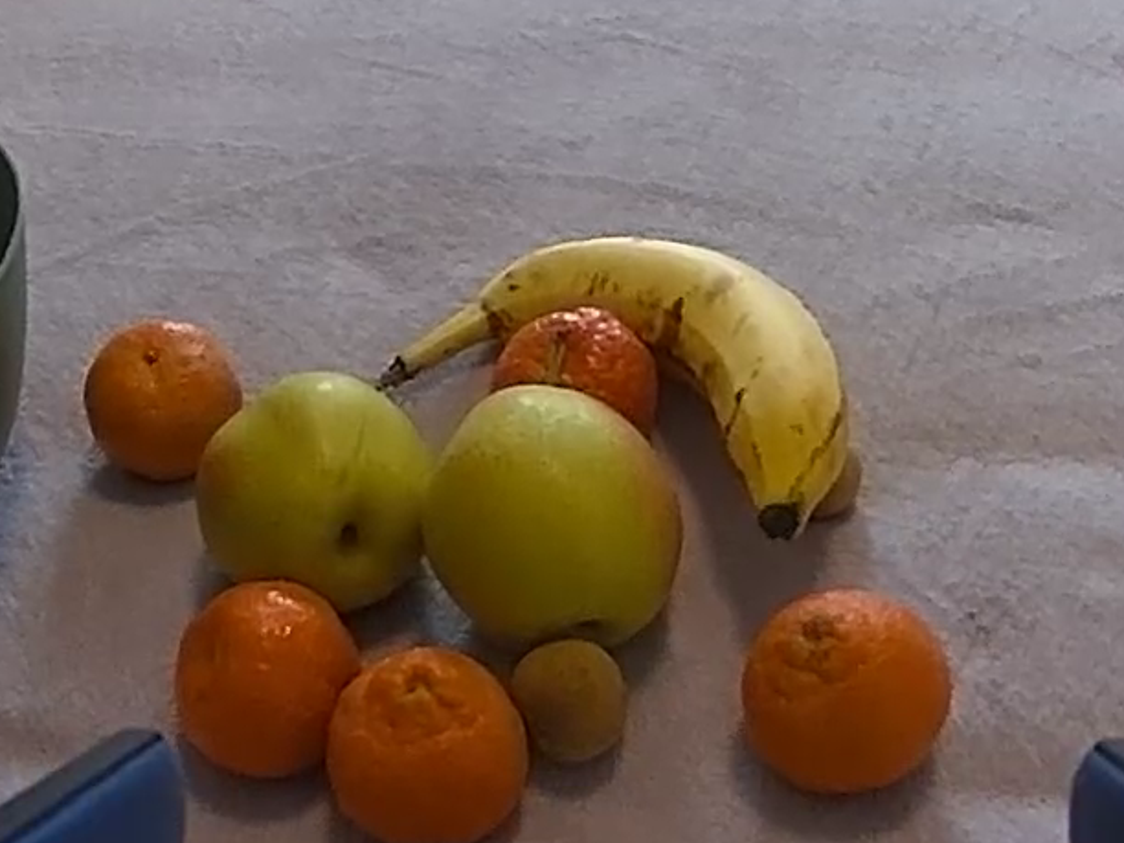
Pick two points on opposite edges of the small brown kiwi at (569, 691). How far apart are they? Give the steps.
Actual size: about 2.8 cm
Edge pixels: (549, 643), (597, 757)
Size in pixels = sqrt((597 - 549)^2 + (757 - 643)^2) = 124 px
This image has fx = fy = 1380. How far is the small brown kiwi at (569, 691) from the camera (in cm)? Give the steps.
Depth = focal length * actual size / size in pixels = 1380 * 2.8 / 124 = 31.2 cm
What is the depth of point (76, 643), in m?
0.341
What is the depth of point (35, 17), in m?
0.633
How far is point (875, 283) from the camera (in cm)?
44.3
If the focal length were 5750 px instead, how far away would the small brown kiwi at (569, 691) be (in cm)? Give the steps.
Depth = focal length * actual size / size in pixels = 5750 * 2.8 / 124 = 129.8 cm
